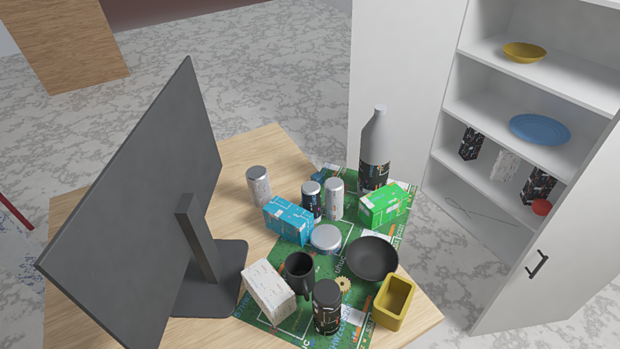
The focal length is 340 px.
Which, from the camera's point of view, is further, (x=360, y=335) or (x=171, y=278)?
(x=360, y=335)

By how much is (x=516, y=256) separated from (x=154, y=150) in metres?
1.720

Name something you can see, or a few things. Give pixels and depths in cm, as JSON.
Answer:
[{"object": "mug", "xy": [299, 268], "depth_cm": 85.4}, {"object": "jar", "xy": [326, 307], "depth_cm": 64.8}, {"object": "gear", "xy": [344, 284], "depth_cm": 81.2}, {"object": "bottle", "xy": [375, 152], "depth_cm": 88.5}]

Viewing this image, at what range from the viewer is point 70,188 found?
2.174 metres

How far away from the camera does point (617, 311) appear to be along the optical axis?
1.443m

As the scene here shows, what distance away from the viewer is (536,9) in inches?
54.34

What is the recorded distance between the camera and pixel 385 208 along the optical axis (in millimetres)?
914

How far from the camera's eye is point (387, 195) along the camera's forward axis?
0.934 meters

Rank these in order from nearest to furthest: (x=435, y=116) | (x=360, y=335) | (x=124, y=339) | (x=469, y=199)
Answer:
(x=124, y=339)
(x=360, y=335)
(x=435, y=116)
(x=469, y=199)

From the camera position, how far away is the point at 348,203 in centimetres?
102.4

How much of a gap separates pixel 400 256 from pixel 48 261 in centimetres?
155.1

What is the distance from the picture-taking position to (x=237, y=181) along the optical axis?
3.679 ft

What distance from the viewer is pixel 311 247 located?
90.7cm

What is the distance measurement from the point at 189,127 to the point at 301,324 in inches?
19.94

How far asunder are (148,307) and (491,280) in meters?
1.536

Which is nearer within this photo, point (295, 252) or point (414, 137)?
point (295, 252)

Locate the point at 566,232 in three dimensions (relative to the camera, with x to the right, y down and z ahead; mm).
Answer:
(707, 159, 928)

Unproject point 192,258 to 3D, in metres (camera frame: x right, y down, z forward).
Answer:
(-0.312, 0.224, 0.894)
